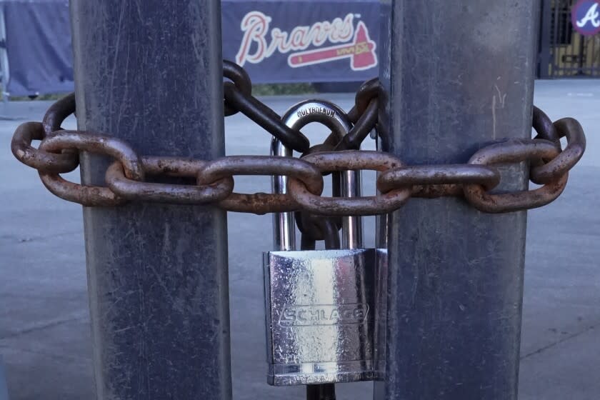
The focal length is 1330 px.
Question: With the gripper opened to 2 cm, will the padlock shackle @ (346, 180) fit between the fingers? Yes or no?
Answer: no

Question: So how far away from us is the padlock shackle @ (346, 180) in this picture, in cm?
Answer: about 64.1 cm

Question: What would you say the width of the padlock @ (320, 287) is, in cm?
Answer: about 4.7 cm

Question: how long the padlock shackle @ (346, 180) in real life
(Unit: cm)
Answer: about 7.2 cm

